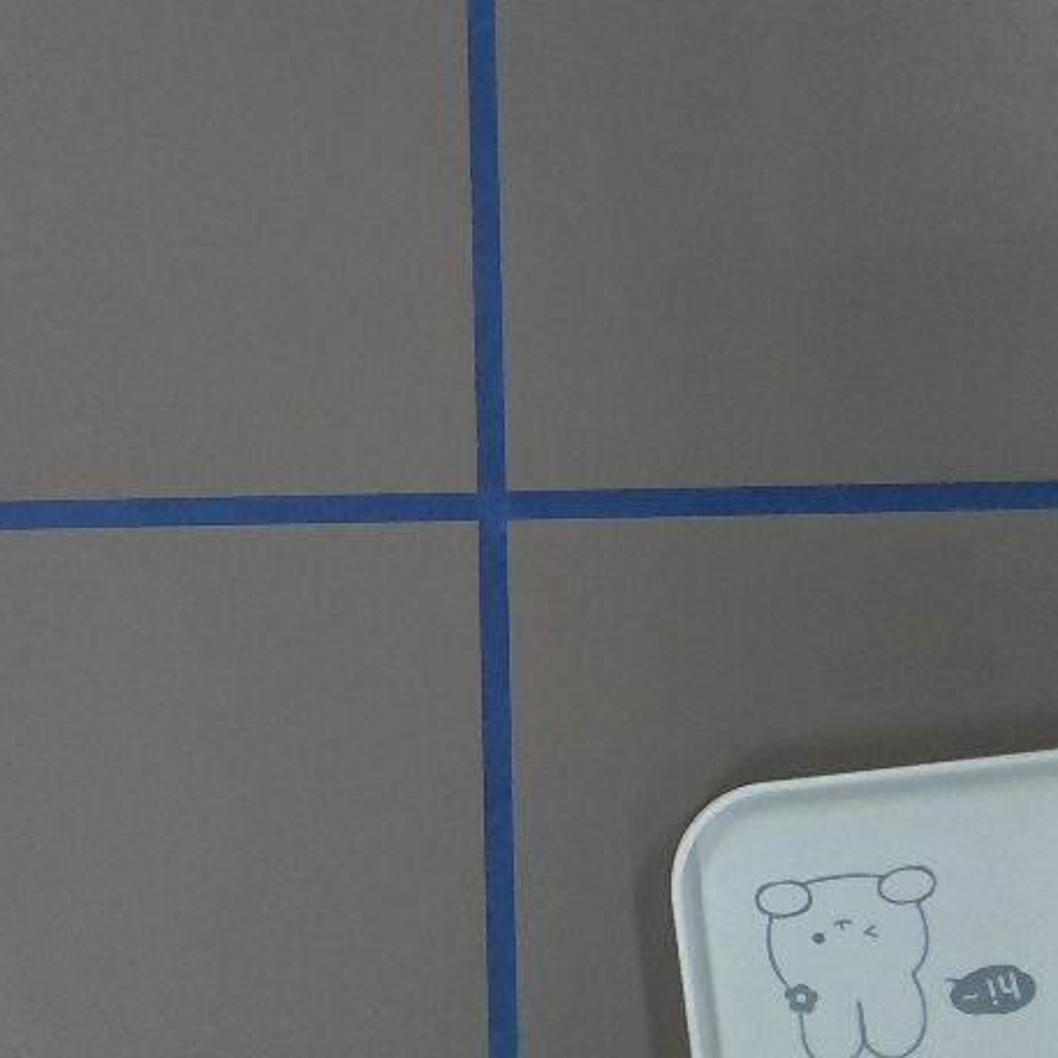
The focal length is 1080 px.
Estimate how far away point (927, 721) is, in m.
0.363
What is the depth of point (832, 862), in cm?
36.0
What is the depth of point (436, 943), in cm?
36.4
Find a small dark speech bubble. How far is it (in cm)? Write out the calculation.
Pixel: (989, 994)
Edges: (950, 990), (1036, 990)
Size in pixels = 1036 - 950 = 86 px
Real size ≈ 2.9 cm
Distance from the camera = focal length * real size / size in pixels = 1080 * 2.9 / 86 = 36.4 cm
